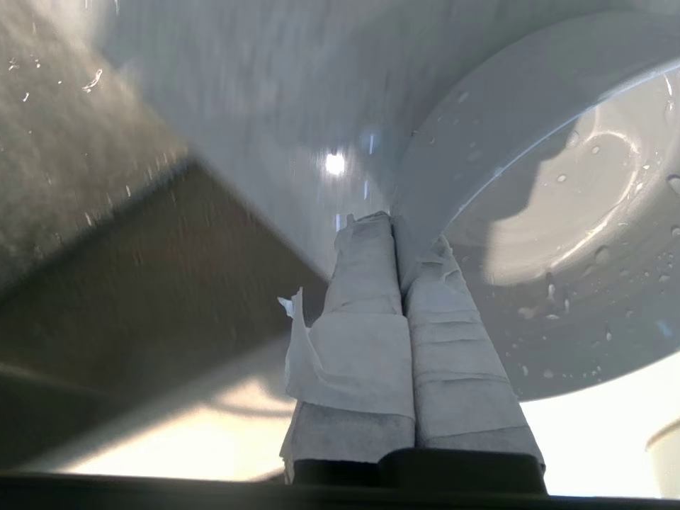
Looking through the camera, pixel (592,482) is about 38.0 cm away.
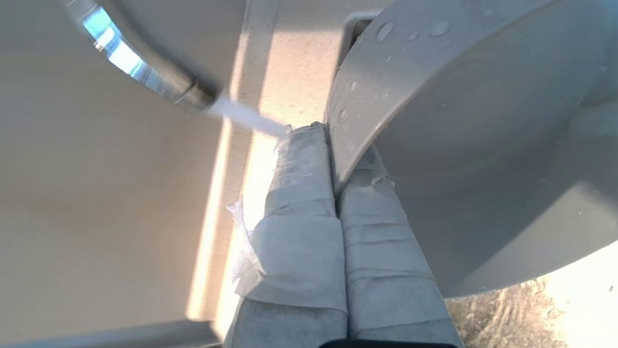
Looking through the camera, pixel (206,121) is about 62.3 cm away.
